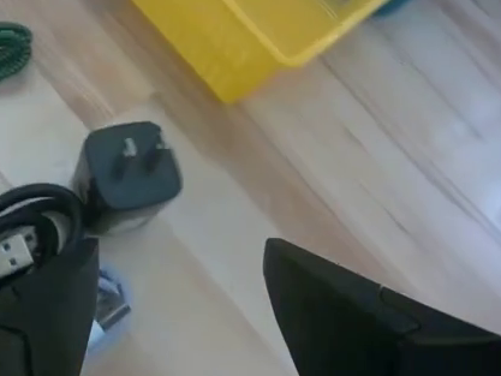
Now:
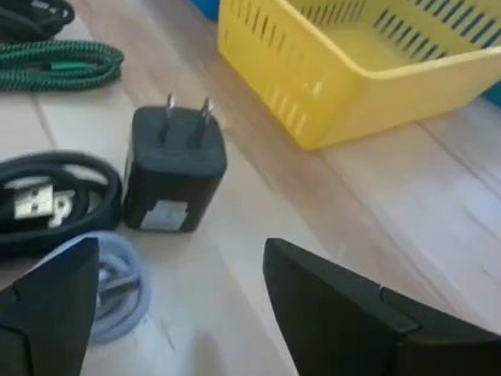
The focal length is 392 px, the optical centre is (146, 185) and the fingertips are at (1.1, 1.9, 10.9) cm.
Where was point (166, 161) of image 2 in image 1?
[131, 196]
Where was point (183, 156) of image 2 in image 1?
[145, 188]
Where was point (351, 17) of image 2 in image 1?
out of view
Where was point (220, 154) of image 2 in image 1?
[174, 173]
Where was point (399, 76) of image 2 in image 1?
[314, 54]
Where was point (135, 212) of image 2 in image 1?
[100, 227]
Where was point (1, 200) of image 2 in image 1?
out of view
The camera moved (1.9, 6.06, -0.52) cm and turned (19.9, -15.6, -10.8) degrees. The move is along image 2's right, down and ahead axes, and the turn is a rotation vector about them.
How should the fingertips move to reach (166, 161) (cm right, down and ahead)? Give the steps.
In image 1: (131, 196)
Lens distortion: small
Without the rotation = (131, 196) rotated by (-19.9, 15.6, 10.8) degrees = (227, 349)
Shift in y = 349 - 161 = 188 px
Pixels from centre = 349 - 185 = 164 px
Depth = (focal length × move down - pixels from centre × move ahead) / shift = (392 × 6.06 - 164 × (-0.52)) / 188 = (2375.52 - (-85.28)) / 188 = 2460.8 / 188 = 13.1 cm
Right of the camera = (x - centre x) × depth / focal length = (166 - 146) × 13.1 / 392 = 0.7 cm
Down from the camera = (y - centre y) × depth / focal length = (161 - 185) × 13.1 / 392 = -0.8 cm
Offset = (right, down, depth) - fingertips = (0.7, -0.8, 13.1) - (1.1, 1.9, 10.9) = (-0.4, -2.7, 2.2) cm
Would closing now pinch that exact spot? no
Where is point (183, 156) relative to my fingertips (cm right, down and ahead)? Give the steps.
In image 1: (145, 188)
Lens distortion: small
Without the rotation = (145, 188) rotated by (-19.9, 15.6, 10.8) degrees = (244, 344)
Shift in y = 344 - 156 = 188 px
Pixels from centre = 344 - 185 = 159 px
Depth = (focal length × move down - pixels from centre × move ahead) / shift = (392 × 6.06 - 159 × (-0.52)) / 188 = (2375.52 - (-82.68)) / 188 = 2458.2 / 188 = 13.1 cm
Right of the camera = (x - centre x) × depth / focal length = (183 - 146) × 13.1 / 392 = 1.2 cm
Down from the camera = (y - centre y) × depth / focal length = (156 - 185) × 13.1 / 392 = -1.0 cm
Offset = (right, down, depth) - fingertips = (1.2, -1.0, 13.1) - (1.1, 1.9, 10.9) = (0.1, -2.9, 2.2) cm
Would closing now pinch that exact spot? no
